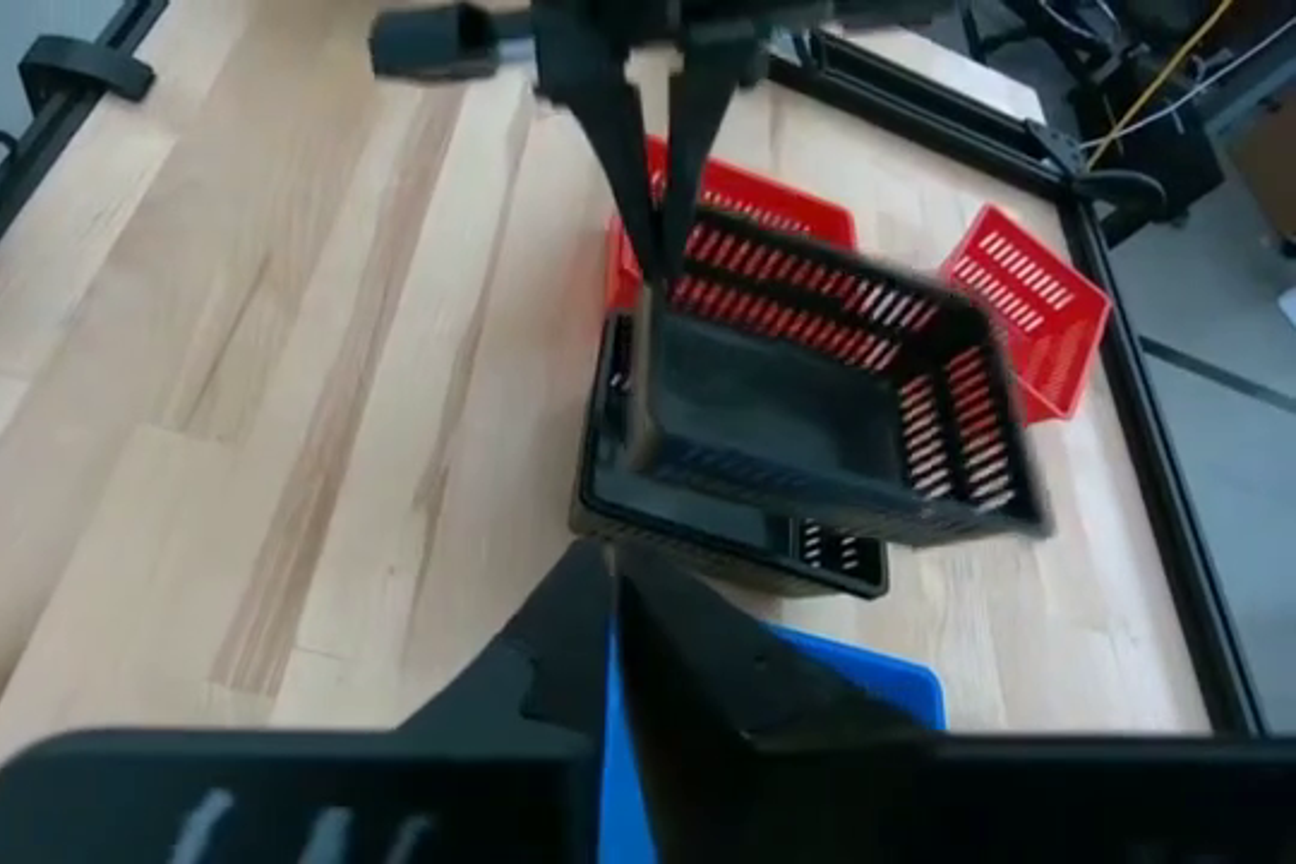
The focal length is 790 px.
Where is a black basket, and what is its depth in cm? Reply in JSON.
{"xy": [829, 409], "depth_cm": 33.6}
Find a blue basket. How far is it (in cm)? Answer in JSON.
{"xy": [889, 675], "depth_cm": 33.4}
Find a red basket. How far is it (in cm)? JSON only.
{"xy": [1047, 303], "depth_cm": 56.5}
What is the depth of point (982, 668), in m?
0.428
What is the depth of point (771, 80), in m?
0.646
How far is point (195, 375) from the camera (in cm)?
36.1
